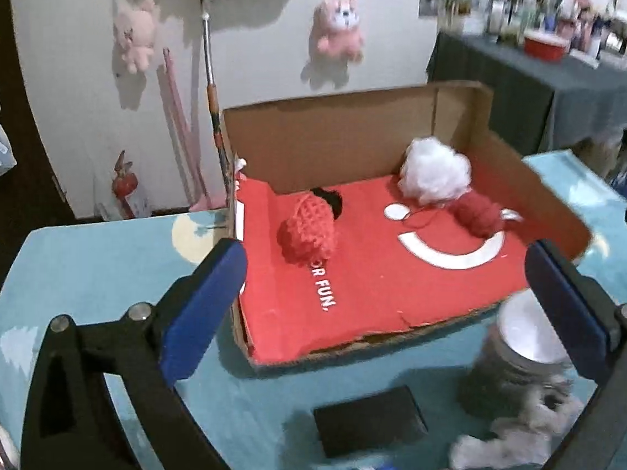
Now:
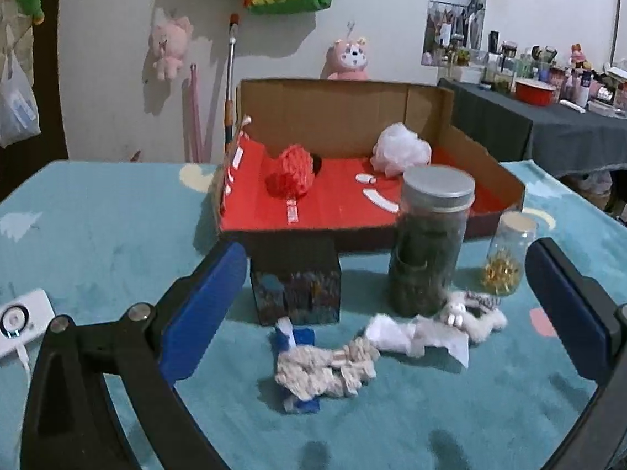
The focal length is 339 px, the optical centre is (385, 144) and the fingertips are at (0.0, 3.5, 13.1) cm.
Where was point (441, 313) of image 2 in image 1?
[521, 415]
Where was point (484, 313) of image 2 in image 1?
[560, 402]
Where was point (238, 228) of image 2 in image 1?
[276, 359]
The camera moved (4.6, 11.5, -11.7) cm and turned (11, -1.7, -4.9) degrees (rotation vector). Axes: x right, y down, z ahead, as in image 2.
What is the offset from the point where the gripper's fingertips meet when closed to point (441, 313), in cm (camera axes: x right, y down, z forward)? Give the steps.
In image 1: (521, 415)
Lens distortion: too large to triangulate
Depth ~ 25.9 cm
Right of the camera ~ 4.8 cm
Down from the camera ~ 14.4 cm
From the fingertips = (right, down, depth) - fingertips = (4.8, 14.4, 25.9) - (0.0, 3.5, 13.1) = (4.8, 10.9, 12.8) cm
Is that point where the fingertips would close? no
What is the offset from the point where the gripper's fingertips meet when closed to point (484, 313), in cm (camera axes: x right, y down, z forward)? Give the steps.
In image 1: (560, 402)
Lens distortion: too large to triangulate
Depth ~ 26.1 cm
Right of the camera ~ 8.6 cm
Down from the camera ~ 14.8 cm
From the fingertips = (right, down, depth) - fingertips = (8.6, 14.8, 26.1) - (0.0, 3.5, 13.1) = (8.6, 11.3, 13.0) cm
Is that point where the fingertips would close? no
